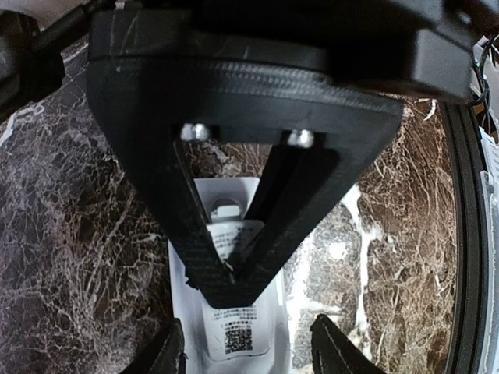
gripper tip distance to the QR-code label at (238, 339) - 0.7 centimeters
